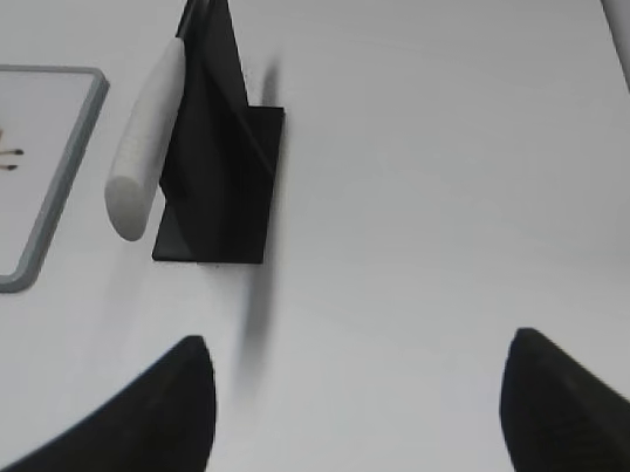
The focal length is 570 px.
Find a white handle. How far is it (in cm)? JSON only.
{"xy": [149, 130], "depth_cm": 29.3}
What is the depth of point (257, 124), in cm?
49.0
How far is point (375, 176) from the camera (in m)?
0.470
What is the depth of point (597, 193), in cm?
46.5
